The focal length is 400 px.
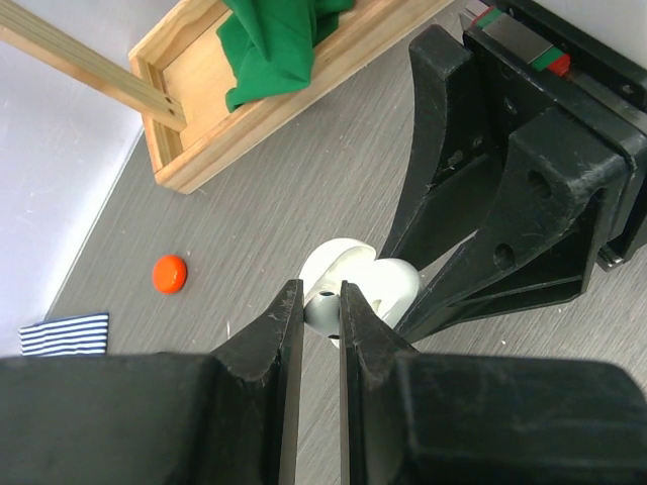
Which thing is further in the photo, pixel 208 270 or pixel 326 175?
pixel 208 270

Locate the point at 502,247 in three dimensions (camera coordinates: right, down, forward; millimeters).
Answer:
(56, 1, 124)

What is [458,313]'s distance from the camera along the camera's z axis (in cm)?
16.8

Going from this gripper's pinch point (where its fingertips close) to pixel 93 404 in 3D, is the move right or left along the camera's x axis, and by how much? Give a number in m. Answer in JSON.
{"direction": "left", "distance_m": 0.017}

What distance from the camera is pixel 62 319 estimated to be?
600 mm

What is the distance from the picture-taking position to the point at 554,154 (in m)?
0.09

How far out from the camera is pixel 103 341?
1.820 ft

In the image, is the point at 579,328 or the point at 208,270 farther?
the point at 208,270

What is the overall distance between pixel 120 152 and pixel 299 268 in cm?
39.6

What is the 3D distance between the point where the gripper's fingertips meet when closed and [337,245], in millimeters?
23

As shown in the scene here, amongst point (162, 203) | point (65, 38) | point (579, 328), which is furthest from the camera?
point (162, 203)

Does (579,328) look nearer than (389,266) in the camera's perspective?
No

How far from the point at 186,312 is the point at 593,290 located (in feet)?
1.41

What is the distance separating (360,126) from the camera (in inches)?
16.68

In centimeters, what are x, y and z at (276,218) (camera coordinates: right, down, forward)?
(-5.4, -2.9, 45.5)

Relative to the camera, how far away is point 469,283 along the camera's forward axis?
13.9cm

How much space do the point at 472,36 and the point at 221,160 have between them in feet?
1.38

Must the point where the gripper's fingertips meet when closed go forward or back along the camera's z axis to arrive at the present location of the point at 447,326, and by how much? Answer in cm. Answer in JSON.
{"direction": "forward", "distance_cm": 2.8}

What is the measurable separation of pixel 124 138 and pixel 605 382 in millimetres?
703

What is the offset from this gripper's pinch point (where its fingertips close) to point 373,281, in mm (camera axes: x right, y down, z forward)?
(22, -2, 8)

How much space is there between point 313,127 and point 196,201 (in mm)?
187

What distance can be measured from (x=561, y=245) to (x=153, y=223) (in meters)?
0.53

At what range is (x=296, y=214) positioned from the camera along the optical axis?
44.3cm

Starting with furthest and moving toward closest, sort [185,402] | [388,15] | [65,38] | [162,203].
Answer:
1. [162,203]
2. [65,38]
3. [388,15]
4. [185,402]

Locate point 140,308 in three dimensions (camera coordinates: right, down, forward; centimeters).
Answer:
(-25.1, 8.8, 53.8)

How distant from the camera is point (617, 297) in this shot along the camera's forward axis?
292 millimetres

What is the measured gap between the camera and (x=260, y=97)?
1.369 ft
